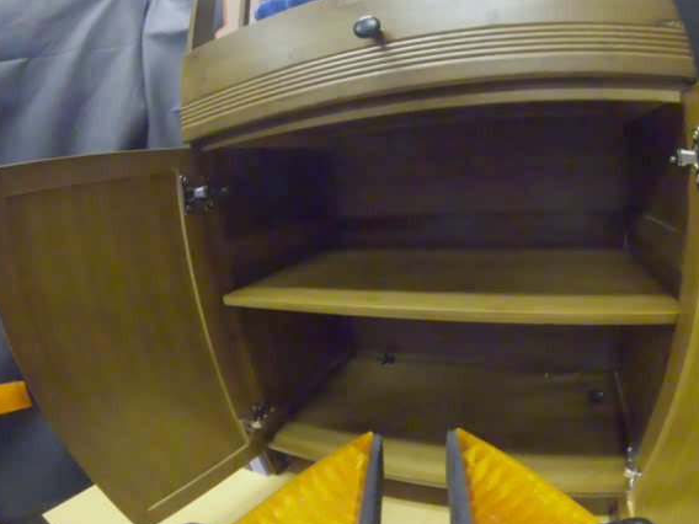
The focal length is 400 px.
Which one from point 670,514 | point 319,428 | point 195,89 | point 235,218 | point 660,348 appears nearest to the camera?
point 670,514

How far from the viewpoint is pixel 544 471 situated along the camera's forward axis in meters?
0.410

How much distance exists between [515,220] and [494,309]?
0.791 ft

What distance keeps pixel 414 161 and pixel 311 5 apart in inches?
12.72

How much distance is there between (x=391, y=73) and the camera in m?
0.283

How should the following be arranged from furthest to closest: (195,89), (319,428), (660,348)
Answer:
(319,428)
(195,89)
(660,348)

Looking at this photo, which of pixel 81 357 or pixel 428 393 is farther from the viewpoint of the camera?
pixel 428 393

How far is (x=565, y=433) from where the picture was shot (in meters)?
0.473

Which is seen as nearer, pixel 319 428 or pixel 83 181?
pixel 83 181

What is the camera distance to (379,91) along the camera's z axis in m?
0.292

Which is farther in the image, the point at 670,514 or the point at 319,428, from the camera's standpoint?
the point at 319,428

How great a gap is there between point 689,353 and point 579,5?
0.334 meters

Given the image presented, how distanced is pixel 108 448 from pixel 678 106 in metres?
0.648

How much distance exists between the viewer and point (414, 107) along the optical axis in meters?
0.294

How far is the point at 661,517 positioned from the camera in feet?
0.657

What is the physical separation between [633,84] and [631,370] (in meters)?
0.431

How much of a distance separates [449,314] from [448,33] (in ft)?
0.935

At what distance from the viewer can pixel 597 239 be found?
0.479 metres

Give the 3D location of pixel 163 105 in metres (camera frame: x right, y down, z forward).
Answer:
(-0.400, -0.367, 0.703)

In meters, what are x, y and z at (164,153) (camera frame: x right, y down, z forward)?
(-0.202, -0.131, 0.378)

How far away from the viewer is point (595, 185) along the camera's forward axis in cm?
46.3

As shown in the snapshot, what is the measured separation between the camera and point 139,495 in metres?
0.340

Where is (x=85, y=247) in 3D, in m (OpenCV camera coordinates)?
(-0.252, -0.017, 0.315)
